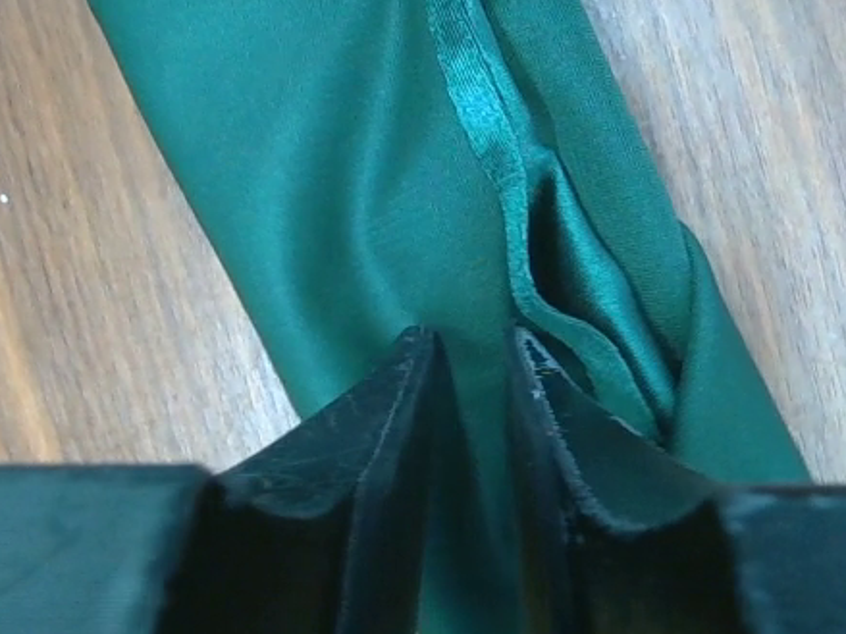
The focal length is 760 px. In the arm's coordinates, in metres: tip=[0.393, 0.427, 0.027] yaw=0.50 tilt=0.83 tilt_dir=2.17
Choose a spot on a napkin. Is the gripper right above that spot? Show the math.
Napkin: pixel (301, 143)
Where the gripper would land: (465, 342)
Offset right in the picture ≈ -0.030 m
Offset up in the picture ≈ 0.038 m
Picture right, in the arm's axes = (cos(yaw), sin(yaw)) = (cos(0.50), sin(0.50)) = (0.878, 0.479)
Picture up, in the arm's axes = (-sin(yaw), cos(yaw)) = (-0.479, 0.878)
Move = offset right × picture right + offset up × picture up = -0.030 × (0.878, 0.479) + 0.038 × (-0.479, 0.878) = (-0.045, 0.019) m
Target = tip + move = (0.393, 0.427) + (-0.045, 0.019) = (0.348, 0.446) m
Length of the move = √((-0.045)² + 0.019²) = 0.049 m
Lined up (within 0.02 m)? 0.049 ≥ 0.02, so no
